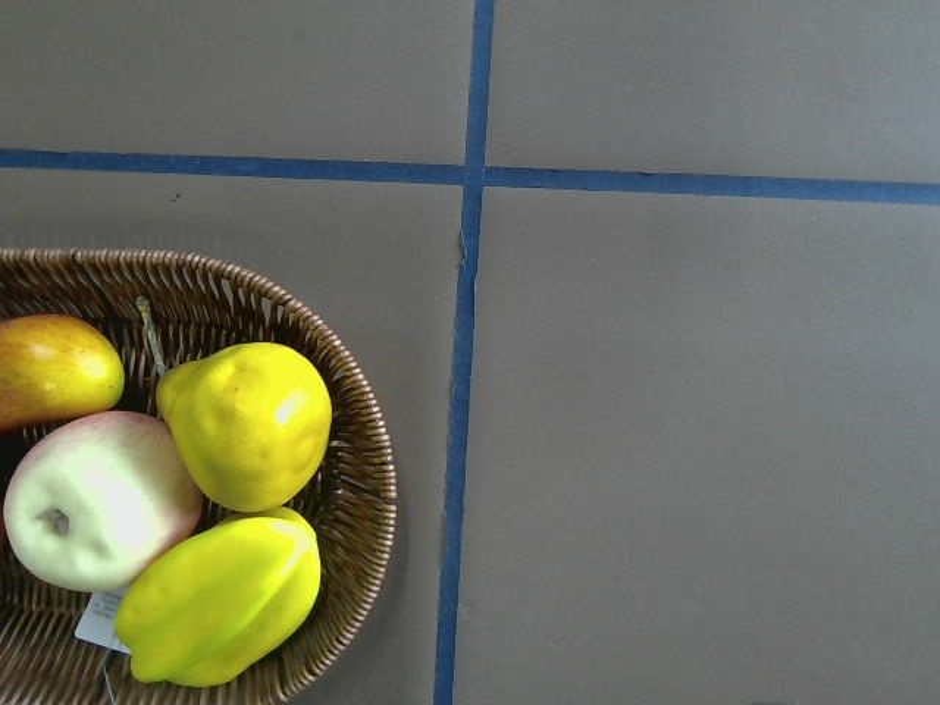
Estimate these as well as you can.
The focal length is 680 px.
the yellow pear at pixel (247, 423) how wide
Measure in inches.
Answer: About 2.6 inches
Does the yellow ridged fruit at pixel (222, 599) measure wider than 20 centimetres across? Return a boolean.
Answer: False
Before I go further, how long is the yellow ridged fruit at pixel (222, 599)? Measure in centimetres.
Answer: About 9.9 centimetres
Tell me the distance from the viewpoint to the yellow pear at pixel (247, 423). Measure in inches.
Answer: About 11.1 inches
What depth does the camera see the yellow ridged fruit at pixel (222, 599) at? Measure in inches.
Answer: About 11.6 inches
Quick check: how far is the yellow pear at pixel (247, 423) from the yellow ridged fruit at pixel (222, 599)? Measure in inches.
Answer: About 3.2 inches
